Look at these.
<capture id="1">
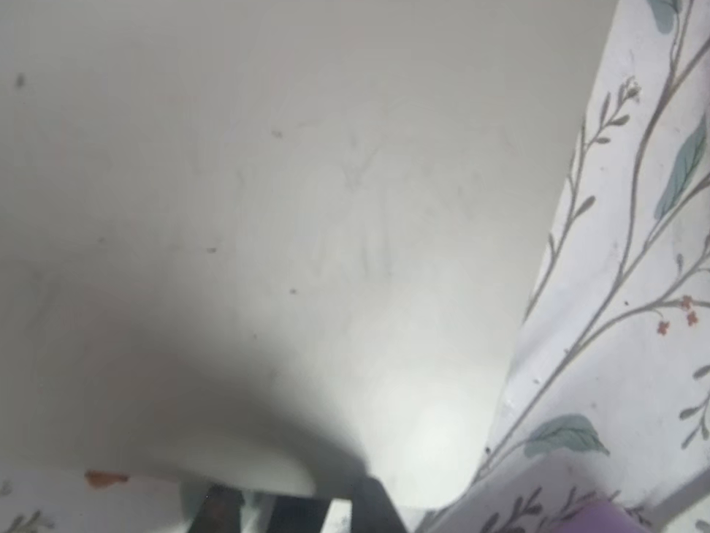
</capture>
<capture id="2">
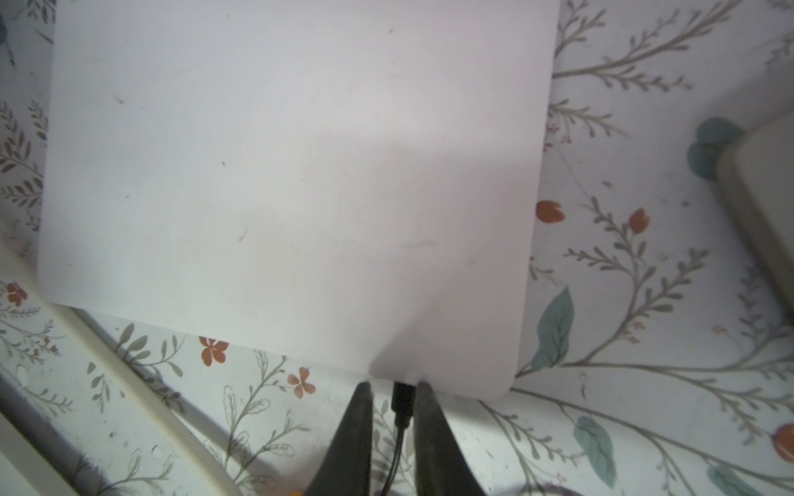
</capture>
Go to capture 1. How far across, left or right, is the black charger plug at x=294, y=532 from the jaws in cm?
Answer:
left 0.3 cm
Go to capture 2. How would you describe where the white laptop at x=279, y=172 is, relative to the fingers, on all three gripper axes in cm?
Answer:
left 4.2 cm, then up 6.5 cm, then forward 3.6 cm
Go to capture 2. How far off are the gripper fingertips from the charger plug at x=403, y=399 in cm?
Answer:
0.6 cm
